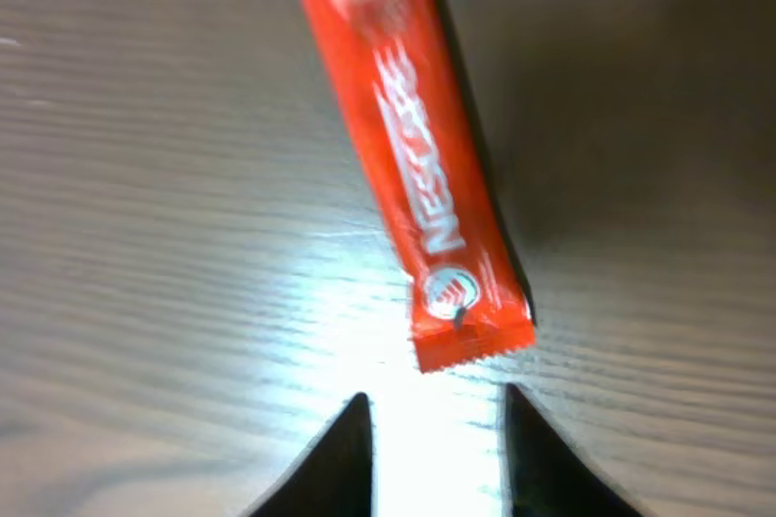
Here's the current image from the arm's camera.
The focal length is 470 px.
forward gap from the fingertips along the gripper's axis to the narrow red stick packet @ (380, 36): 45 millimeters.
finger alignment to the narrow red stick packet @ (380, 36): Left 10 millimeters and up 73 millimeters.
